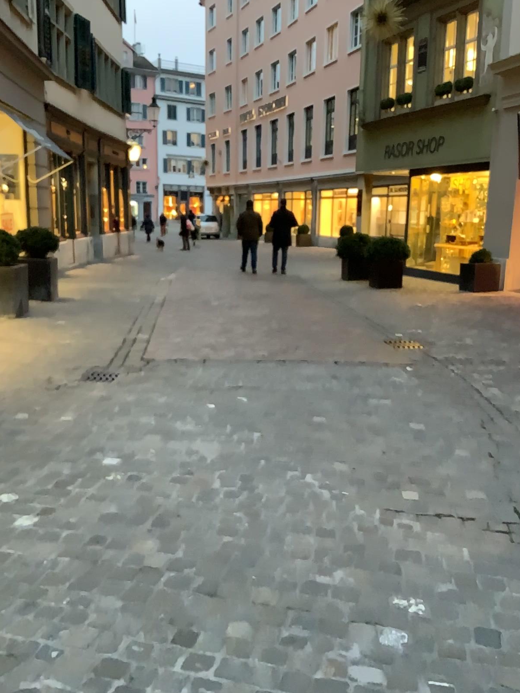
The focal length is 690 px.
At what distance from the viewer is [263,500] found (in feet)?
10.4

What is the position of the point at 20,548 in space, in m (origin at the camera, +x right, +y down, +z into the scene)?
(-0.93, 0.79, 2.72)

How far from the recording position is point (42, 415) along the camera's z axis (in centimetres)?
445

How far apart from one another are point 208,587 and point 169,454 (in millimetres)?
1364

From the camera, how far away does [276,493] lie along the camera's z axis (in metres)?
3.26

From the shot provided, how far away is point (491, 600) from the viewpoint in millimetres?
2402

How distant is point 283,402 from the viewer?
4763 mm

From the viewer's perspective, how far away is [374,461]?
3.74 m

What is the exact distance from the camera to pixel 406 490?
3.36 m

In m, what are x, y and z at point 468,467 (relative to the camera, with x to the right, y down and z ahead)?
(1.12, 0.65, 3.70)

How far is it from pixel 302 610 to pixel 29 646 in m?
0.86

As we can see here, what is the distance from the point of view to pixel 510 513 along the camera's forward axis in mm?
3145

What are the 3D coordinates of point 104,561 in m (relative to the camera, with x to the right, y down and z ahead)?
(-0.58, 0.80, 2.59)

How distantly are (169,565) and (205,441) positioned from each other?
1393 millimetres

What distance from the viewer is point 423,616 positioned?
2285 mm
